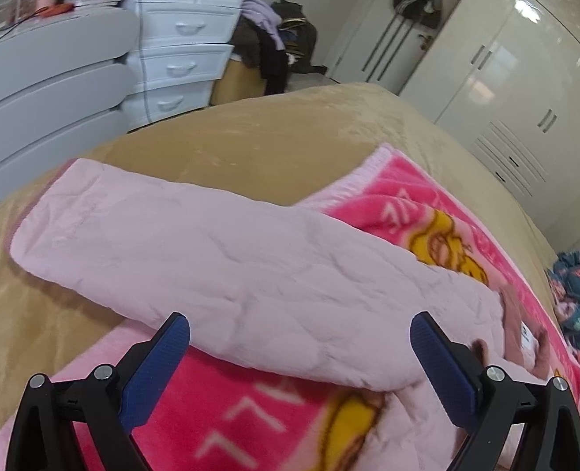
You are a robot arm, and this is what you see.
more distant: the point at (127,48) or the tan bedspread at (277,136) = The point at (127,48).
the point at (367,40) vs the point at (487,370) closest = The point at (487,370).
